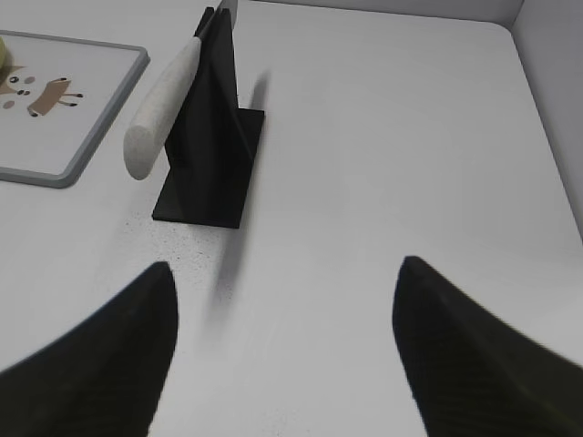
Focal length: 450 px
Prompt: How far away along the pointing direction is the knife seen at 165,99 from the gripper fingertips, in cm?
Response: around 18.2 cm

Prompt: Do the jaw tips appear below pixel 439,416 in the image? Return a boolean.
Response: false

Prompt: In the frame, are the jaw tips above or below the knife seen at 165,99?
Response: below

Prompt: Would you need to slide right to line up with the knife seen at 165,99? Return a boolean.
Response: false

